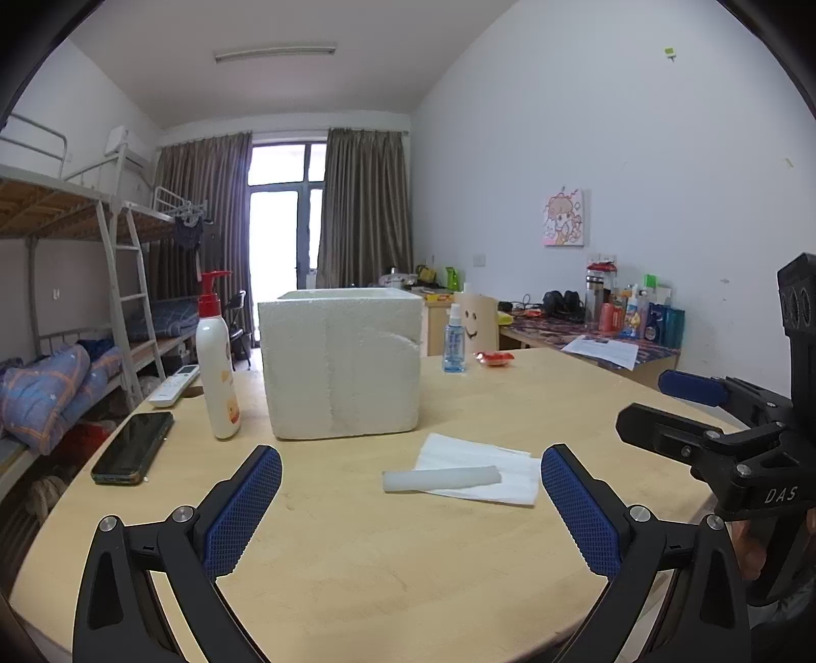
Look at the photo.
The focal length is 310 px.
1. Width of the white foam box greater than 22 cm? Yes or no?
no
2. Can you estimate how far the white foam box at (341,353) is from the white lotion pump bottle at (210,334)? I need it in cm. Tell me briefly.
About 15.5 cm apart.
